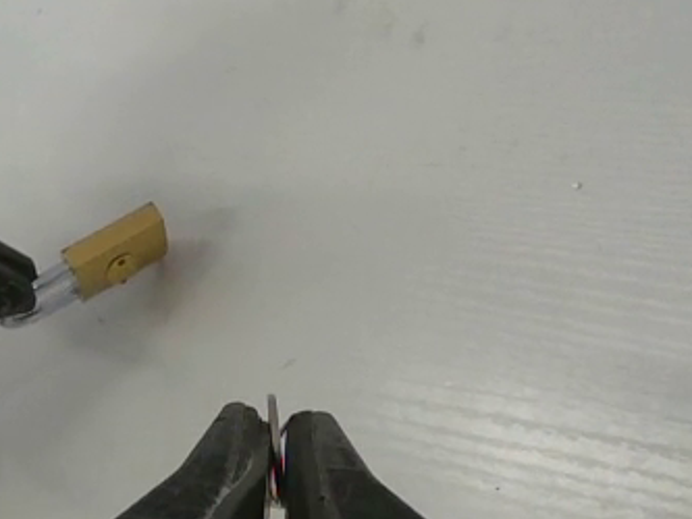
Looking at the spot at pixel <454, 272> and the spot at pixel <281, 59>, the one further back is the spot at pixel <281, 59>.
From the camera, the spot at pixel <69, 133> is more distant than the spot at pixel <541, 121> by 5 in.
The spot at pixel <44, 158> is at a depth of 17 in.
The Euclidean distance from the spot at pixel <28, 451> to the spot at pixel <69, 133> measures 7 in.
The spot at pixel <601, 156> has a depth from the camera of 11 in.
Seen from the camera, the spot at pixel <28, 451> lies at a depth of 14 in.
